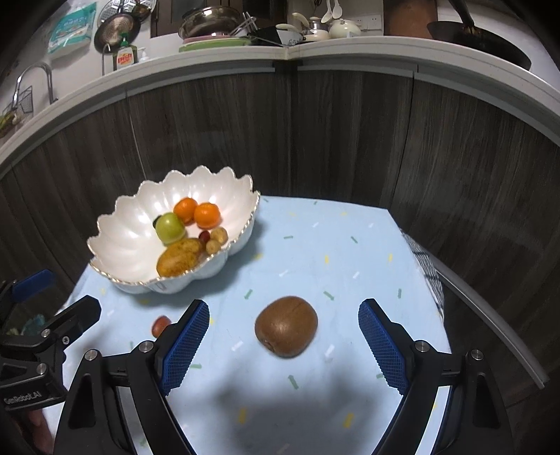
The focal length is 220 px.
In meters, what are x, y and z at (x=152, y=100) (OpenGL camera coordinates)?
(-0.298, 0.305, -0.381)

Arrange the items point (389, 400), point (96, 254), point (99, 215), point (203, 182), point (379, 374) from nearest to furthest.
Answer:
point (389, 400) → point (379, 374) → point (96, 254) → point (203, 182) → point (99, 215)

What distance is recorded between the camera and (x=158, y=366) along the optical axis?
0.058 meters

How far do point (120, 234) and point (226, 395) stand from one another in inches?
12.29

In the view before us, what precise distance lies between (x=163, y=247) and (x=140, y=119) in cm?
33.5

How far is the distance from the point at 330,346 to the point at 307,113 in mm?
549

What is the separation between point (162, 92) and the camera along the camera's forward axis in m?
0.383

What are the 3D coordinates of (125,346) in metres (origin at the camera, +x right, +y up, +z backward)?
(-0.189, -0.139, -0.183)

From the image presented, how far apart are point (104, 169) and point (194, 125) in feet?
0.853

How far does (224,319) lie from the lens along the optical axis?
0.740 feet

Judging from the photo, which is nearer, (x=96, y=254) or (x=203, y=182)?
(x=96, y=254)

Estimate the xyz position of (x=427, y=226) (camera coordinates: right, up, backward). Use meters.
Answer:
(0.279, 0.006, -0.342)

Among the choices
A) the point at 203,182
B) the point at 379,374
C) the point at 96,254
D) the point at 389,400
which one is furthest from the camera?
the point at 203,182

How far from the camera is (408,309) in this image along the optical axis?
0.705 feet

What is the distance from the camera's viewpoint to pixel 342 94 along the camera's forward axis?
0.403m

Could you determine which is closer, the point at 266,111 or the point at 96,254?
the point at 96,254

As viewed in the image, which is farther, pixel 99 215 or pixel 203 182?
pixel 99 215

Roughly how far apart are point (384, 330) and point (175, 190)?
419 mm

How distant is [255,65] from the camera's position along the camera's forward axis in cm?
46.0

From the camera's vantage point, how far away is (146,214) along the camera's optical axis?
360 millimetres

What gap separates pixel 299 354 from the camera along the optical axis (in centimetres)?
19.0

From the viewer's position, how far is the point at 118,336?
190 millimetres

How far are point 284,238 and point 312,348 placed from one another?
0.174m
